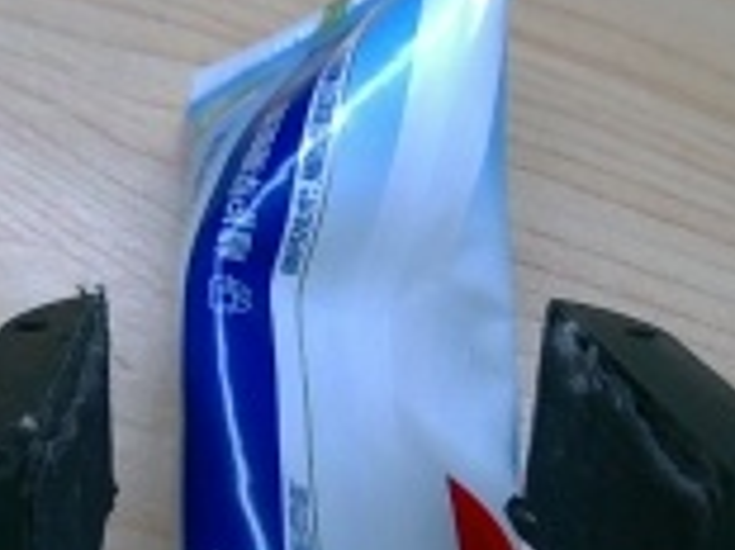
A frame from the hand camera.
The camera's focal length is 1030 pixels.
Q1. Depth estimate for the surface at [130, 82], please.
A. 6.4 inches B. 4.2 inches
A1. A. 6.4 inches

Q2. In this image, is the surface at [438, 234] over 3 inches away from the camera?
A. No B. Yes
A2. B. Yes

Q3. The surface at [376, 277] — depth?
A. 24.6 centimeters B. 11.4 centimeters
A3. B. 11.4 centimeters

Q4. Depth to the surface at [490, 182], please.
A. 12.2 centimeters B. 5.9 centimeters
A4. A. 12.2 centimeters

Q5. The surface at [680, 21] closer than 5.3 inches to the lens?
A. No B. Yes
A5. A. No

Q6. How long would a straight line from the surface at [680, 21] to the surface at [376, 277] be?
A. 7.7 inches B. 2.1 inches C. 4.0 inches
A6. C. 4.0 inches

